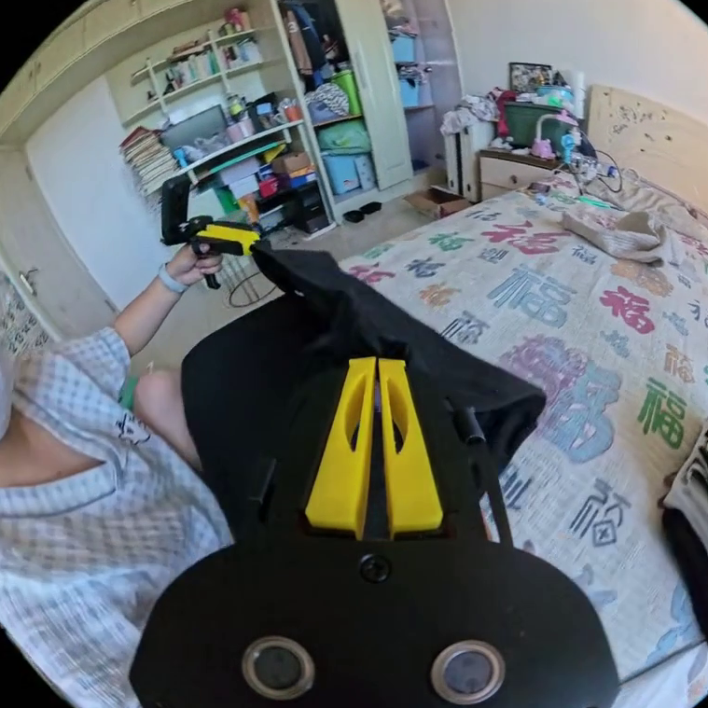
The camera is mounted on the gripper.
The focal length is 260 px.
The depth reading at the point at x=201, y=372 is 45.9 cm.
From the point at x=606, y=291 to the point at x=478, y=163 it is 158.2 cm.
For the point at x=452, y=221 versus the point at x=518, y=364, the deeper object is the point at x=452, y=221.
